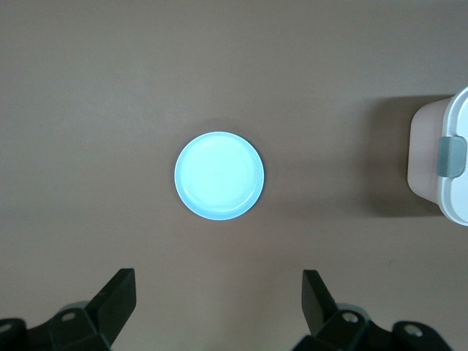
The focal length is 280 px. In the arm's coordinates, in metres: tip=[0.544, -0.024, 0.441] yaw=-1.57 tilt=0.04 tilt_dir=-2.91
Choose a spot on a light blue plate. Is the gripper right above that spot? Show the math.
Light blue plate: pixel (220, 175)
Going straight down, the gripper lands at: (229, 182)
Gap right in the image: about -0.020 m
Gap up in the image: about 0.016 m
Image right, in the arm's axes = (cos(yaw), sin(yaw)) = (cos(-1.57), sin(-1.57)) = (0.001, -1.000)
Image up, in the arm's axes = (-sin(yaw), cos(yaw)) = (1.000, 0.001)
Move = gap right * image right + gap up * image up = -0.020 * (0.001, -1.000) + 0.016 * (1.000, 0.001) = (0.016, 0.020) m
Target = tip + move = (0.544, -0.024) + (0.016, 0.020) = (0.560, -0.004) m
Distance to move = sqrt(0.016^2 + 0.020^2) = 0.026 m
Lined up (within 0.02 m)? 0.026 >= 0.02, so no
